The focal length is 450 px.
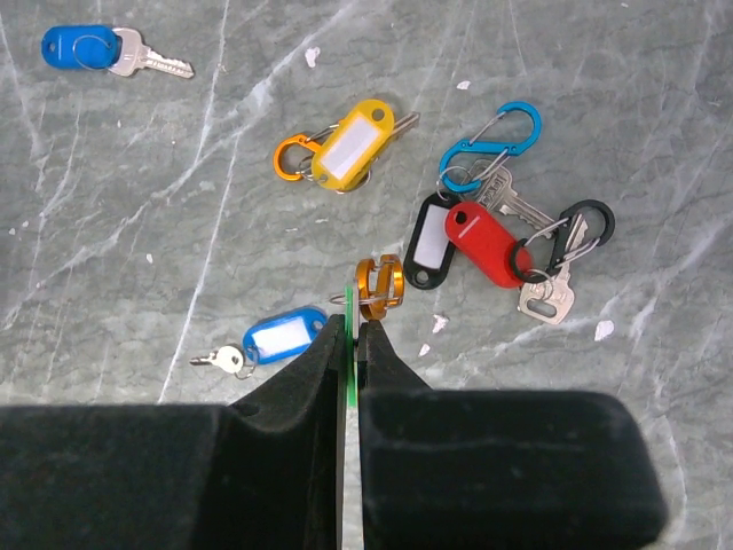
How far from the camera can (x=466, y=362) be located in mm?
227

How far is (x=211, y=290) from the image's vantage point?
0.814 ft

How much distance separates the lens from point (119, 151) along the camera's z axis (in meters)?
0.249

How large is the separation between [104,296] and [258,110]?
141 millimetres

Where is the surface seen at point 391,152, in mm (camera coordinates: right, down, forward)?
(8, -58, 222)

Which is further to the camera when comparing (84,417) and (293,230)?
(293,230)

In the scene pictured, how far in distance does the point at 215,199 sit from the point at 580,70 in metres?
0.190

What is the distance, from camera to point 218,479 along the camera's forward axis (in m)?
0.039

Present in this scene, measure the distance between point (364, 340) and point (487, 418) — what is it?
89 mm

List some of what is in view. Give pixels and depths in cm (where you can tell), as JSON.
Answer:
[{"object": "small orange clip", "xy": [378, 287]}, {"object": "blue-tagged key", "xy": [80, 47], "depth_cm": 23.8}, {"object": "yellow-tagged key", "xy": [348, 149], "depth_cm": 21.4}]

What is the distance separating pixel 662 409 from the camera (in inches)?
8.36

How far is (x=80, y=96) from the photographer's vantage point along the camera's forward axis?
0.818ft

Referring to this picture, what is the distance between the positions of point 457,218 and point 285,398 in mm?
151

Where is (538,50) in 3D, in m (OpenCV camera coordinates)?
(0.075, -0.101, 0.205)

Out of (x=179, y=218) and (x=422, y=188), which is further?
(x=179, y=218)

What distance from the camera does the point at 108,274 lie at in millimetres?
259

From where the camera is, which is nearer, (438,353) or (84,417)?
(84,417)

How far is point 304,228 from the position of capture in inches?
9.23
